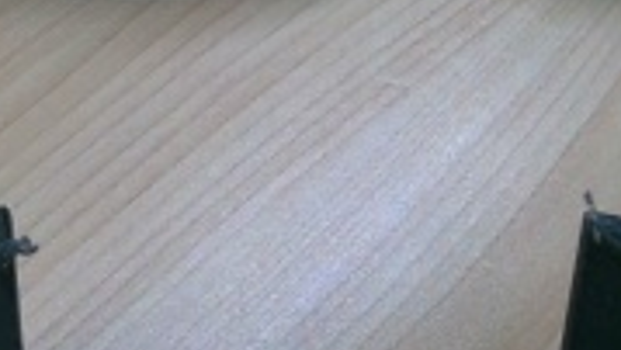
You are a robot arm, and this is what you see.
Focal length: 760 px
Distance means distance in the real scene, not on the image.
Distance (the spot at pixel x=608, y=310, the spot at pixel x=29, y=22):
17.2 cm
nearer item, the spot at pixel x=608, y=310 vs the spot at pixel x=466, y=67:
The spot at pixel x=608, y=310
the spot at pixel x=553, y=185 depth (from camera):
16.4 cm
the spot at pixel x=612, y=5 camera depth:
19.7 cm
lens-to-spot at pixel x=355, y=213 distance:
16.2 cm
